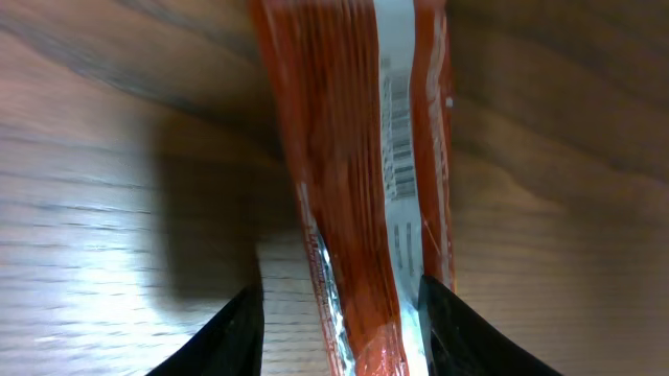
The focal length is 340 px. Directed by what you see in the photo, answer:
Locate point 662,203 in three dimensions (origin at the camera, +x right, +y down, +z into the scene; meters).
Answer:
(0.144, 0.007, 0.146)

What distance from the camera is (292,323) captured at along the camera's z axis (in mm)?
108

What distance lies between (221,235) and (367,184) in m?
0.04

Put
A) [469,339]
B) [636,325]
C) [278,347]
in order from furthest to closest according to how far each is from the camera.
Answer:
[636,325] → [278,347] → [469,339]

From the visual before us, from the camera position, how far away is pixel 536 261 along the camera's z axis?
13.3 cm

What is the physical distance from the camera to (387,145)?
0.09 metres

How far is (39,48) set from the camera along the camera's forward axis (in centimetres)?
7.2

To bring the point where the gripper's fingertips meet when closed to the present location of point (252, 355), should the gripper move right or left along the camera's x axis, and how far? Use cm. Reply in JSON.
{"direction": "left", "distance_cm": 1.9}

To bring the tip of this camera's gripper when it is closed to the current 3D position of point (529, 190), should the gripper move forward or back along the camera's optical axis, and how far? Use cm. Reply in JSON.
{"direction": "forward", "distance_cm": 2.7}

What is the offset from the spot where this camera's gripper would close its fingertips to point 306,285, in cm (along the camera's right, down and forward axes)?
(-0.7, -0.4, 1.1)

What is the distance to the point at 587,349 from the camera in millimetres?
159

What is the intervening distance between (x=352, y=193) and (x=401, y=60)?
1.42 inches

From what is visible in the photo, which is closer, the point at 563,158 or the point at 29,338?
the point at 29,338

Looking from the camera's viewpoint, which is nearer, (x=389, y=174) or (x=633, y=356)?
(x=389, y=174)

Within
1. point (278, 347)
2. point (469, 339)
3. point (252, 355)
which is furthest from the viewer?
point (278, 347)

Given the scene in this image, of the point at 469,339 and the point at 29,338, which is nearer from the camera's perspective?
the point at 469,339

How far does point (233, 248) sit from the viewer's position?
0.315ft

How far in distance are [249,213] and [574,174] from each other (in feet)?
0.39

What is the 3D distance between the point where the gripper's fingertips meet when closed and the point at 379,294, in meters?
0.01

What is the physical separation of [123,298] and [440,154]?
0.10 metres

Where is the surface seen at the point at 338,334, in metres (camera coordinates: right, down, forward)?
(0.002, 0.045, 0.102)

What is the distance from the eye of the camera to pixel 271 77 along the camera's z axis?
0.09 meters

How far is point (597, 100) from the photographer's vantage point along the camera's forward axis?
120 mm

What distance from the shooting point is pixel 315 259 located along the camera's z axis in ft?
0.31

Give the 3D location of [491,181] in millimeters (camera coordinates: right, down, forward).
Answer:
(55, -2, 116)

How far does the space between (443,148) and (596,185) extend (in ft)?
0.26

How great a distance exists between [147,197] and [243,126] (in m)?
0.03
